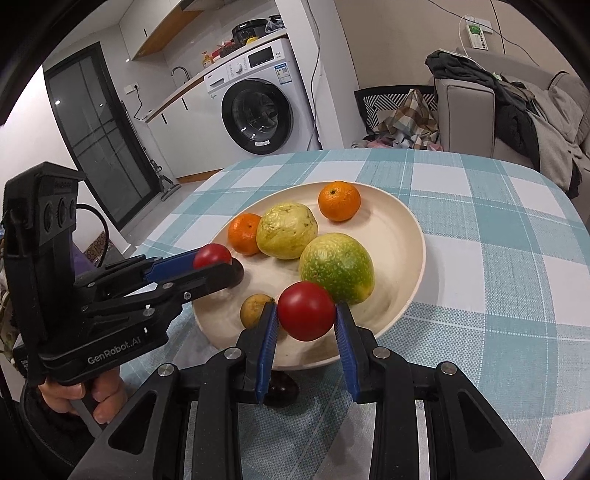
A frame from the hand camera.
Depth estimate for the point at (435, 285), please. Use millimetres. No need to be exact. 144
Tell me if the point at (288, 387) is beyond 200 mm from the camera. No.
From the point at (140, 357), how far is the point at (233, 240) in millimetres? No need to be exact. 158
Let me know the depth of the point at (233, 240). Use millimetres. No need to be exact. 206
